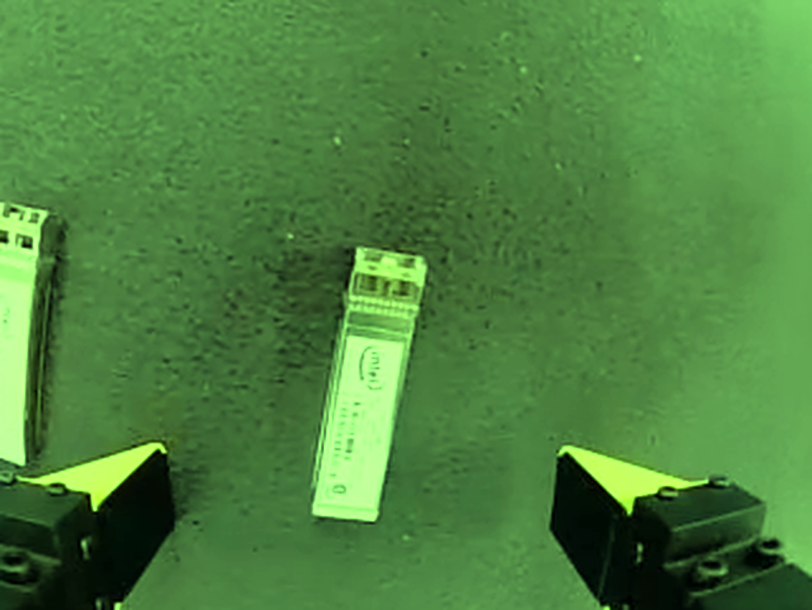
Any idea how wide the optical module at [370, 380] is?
0.6 inches.
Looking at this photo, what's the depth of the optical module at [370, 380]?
4.1 inches.
